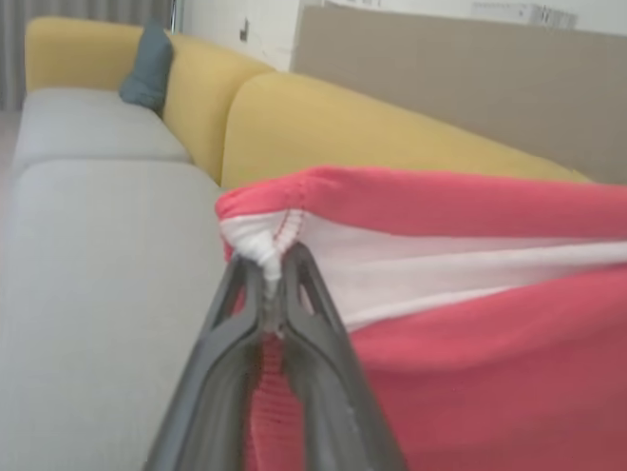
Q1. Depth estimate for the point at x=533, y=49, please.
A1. 0.91 m

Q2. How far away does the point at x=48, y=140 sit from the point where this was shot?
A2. 1.44 m

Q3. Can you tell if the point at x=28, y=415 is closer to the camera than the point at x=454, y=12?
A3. yes

